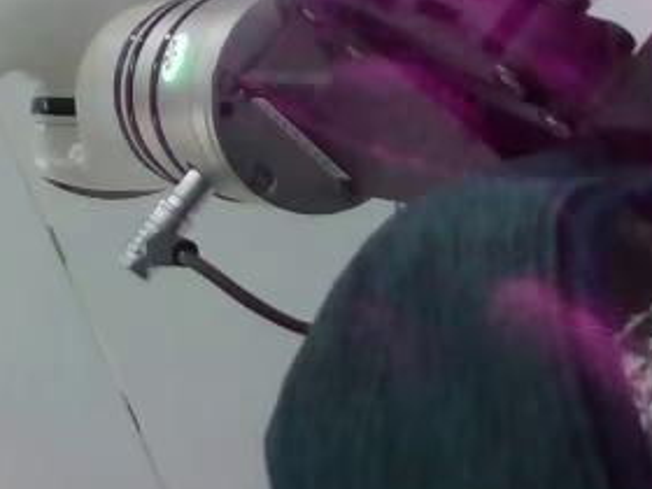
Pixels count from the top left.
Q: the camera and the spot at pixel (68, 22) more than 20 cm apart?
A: Yes
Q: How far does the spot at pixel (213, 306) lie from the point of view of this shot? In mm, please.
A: 1480 mm or so.
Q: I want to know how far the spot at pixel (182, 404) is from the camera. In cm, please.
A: 148.6 cm.
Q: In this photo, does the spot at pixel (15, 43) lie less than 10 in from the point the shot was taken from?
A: No
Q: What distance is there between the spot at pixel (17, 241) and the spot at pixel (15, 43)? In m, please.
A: roughly 0.989 m
